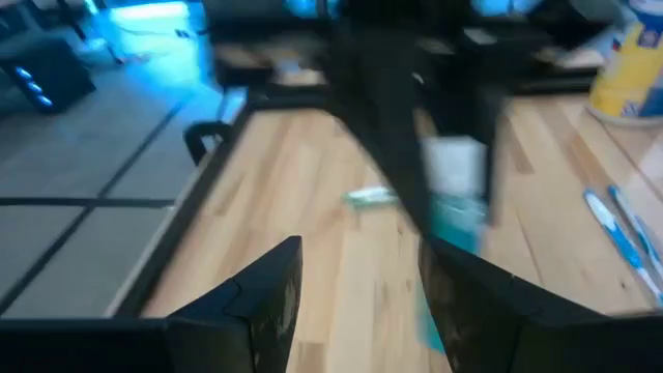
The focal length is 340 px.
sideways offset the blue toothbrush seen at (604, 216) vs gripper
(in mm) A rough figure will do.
312 to the right
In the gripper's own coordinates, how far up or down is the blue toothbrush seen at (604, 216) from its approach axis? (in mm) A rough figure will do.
109 down
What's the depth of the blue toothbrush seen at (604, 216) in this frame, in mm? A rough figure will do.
396
